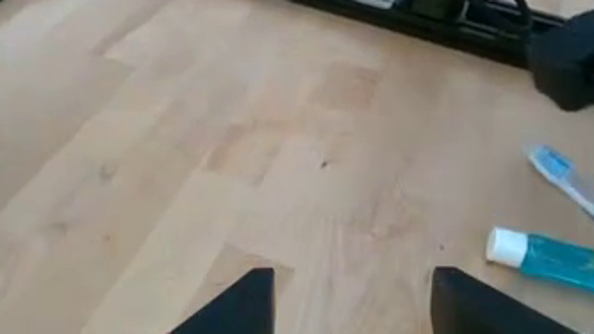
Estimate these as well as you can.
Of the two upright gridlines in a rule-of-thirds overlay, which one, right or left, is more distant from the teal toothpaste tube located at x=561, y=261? left
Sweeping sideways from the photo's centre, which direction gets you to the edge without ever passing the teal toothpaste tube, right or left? left
